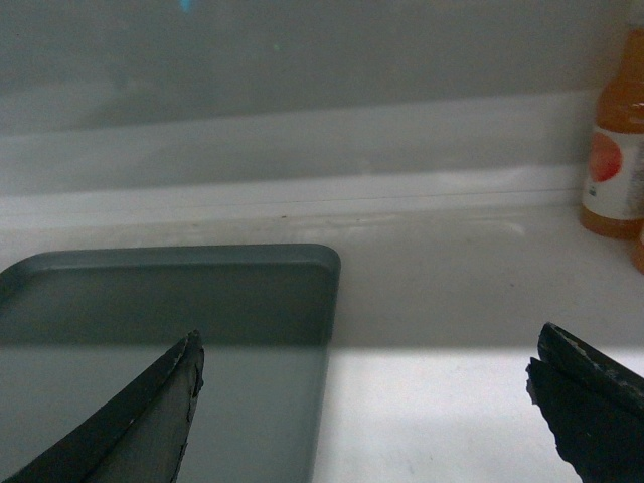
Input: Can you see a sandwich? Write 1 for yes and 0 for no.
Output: 0
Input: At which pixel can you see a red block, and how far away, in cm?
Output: No red block in view.
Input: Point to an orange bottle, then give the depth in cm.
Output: (616, 136), 33.2 cm
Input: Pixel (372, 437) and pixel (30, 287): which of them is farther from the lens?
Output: pixel (30, 287)
